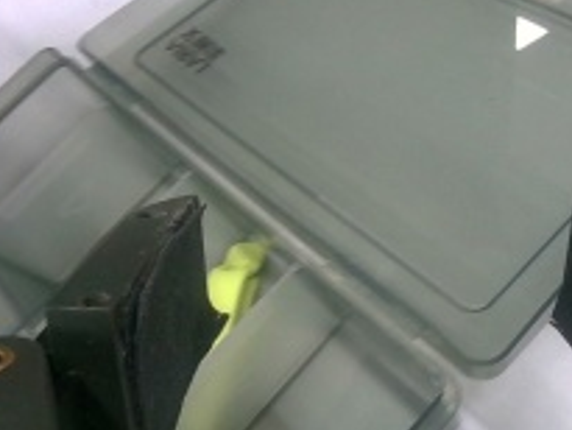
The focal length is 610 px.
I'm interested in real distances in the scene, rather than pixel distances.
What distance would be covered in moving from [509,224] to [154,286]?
0.430ft

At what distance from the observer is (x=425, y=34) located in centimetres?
22.8

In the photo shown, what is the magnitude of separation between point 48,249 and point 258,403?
9.8 cm

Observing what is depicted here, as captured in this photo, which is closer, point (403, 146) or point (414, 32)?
point (403, 146)

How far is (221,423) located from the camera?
0.169 metres

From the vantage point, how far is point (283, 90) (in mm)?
241

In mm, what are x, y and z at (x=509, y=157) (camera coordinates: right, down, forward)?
(72, -18, 191)

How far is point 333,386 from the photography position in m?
0.177

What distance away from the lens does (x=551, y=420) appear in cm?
15.1

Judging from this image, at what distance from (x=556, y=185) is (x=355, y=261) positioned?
6.6 centimetres

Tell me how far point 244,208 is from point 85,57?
17.0cm

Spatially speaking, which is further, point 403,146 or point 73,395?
point 403,146

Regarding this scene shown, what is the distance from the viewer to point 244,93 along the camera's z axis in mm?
248

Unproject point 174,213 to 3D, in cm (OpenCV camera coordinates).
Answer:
(-1.7, 0.0, 9.8)

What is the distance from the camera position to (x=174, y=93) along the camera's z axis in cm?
26.3

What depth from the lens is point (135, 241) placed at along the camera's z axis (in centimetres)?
8.9

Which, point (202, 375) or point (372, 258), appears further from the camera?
point (372, 258)
